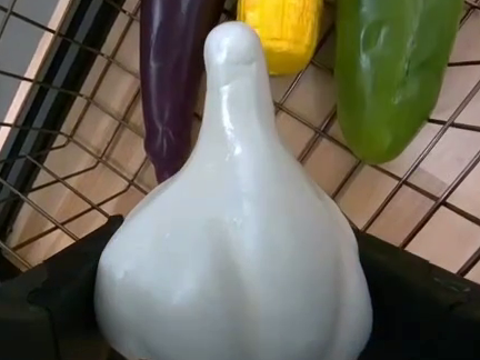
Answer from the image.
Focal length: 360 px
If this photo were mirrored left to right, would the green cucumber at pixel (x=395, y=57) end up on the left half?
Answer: yes
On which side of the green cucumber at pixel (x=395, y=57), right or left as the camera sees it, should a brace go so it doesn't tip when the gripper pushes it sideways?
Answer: right
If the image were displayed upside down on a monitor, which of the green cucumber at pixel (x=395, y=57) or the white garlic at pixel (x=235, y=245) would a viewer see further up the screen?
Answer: the white garlic
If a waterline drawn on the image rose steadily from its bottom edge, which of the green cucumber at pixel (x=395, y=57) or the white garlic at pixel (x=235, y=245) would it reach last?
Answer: the green cucumber
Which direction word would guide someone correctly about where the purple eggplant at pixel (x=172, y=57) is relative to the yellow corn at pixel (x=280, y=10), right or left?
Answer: left
